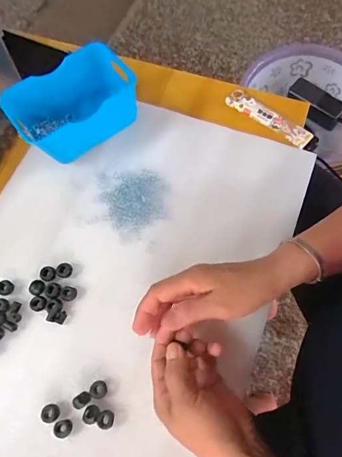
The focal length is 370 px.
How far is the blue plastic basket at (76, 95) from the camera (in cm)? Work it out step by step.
Edges: (21, 137), (130, 68)
True size ≈ 17.0 cm
Size in pixels = √((130 - 21)² + (137 - 68)²) = 129 px
Distance = focal length · true size / size in pixels = 370 · 17.0 / 129 = 48.8 cm
